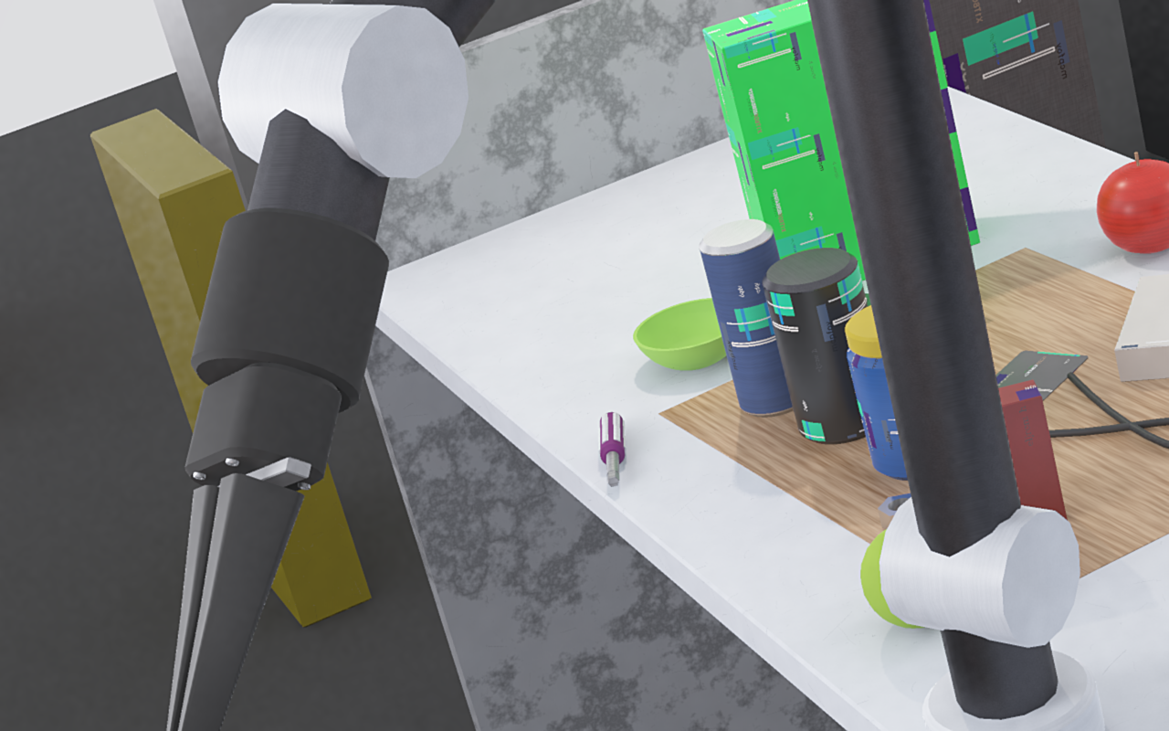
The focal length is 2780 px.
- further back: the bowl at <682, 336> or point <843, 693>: the bowl at <682, 336>
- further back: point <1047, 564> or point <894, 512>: point <894, 512>
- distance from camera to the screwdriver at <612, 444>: 1.96 m
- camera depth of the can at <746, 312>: 1.94 m
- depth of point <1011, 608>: 1.43 m
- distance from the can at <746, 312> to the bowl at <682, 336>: 0.19 m
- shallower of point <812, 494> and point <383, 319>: point <812, 494>
